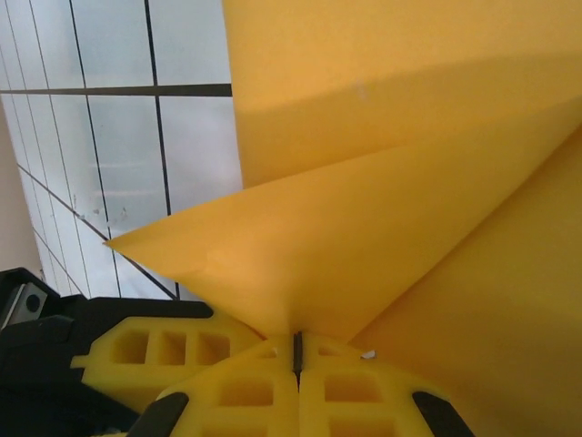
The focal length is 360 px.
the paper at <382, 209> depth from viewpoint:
71 mm.
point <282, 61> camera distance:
92 mm.
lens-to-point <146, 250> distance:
103 mm.
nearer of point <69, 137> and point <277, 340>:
Point <277, 340>.
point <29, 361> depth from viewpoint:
96 mm.
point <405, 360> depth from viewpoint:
85 mm.
